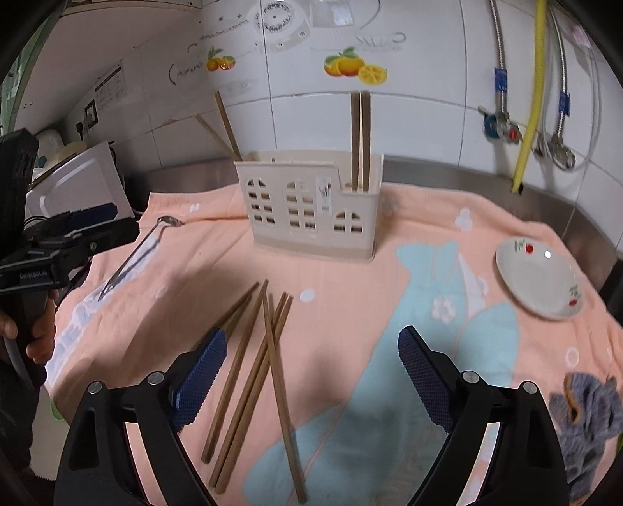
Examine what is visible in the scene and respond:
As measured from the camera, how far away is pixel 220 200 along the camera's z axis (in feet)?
1.46

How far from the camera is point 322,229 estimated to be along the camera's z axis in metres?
0.32

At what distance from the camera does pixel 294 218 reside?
318mm

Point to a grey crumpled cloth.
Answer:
(592, 408)

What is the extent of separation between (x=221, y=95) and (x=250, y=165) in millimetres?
224

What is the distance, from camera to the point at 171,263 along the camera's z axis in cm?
36.2

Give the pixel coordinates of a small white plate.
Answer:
(539, 278)

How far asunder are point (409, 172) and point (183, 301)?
0.40 metres

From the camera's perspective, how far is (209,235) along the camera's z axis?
0.41 metres

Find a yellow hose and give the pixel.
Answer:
(539, 84)

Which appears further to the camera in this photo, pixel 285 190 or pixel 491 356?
pixel 285 190

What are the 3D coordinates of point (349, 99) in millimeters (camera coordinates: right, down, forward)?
(62, -267, 316)

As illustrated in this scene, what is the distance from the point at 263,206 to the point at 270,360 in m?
0.21

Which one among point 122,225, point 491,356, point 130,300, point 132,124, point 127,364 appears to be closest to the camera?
point 122,225

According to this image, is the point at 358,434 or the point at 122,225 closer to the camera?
the point at 122,225

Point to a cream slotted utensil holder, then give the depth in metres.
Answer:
[311,210], 0.301 metres

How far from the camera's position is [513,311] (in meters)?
0.23

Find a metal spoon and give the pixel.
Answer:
(170, 220)

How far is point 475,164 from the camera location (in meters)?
0.32

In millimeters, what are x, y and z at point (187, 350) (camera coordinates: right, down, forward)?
(-143, 99, 240)

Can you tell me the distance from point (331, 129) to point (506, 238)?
0.36 m

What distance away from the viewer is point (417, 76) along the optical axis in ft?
0.84
